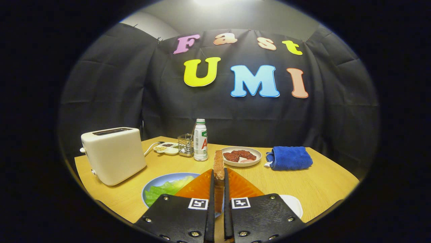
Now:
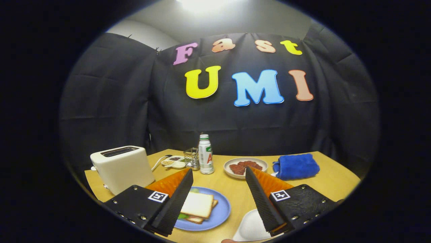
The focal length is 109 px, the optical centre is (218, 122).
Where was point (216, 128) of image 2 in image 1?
[211, 116]
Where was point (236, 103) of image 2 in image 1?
[233, 93]
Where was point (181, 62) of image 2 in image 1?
[182, 51]
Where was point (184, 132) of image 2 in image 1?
[178, 119]
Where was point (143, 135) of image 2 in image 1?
[137, 121]
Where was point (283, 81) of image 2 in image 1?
[280, 77]
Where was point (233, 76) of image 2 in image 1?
[231, 68]
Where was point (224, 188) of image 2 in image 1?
hidden
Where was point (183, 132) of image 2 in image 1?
[176, 120]
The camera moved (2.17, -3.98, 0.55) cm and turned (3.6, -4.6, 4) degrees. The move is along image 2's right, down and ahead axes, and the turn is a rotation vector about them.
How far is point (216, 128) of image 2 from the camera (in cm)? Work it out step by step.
In image 1: (211, 116)
Lens distortion: small
Corrected for the turn = (211, 116) rotated by (-3.6, 4.6, -4) degrees = (220, 123)
Parallax in y = 123 - 128 = -5 px, too small to triangulate
Depth by eye ≈ 75.1 cm
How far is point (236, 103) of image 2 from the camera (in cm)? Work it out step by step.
In image 1: (233, 93)
Lens distortion: too large to triangulate
Depth by eye ≈ 72.1 cm
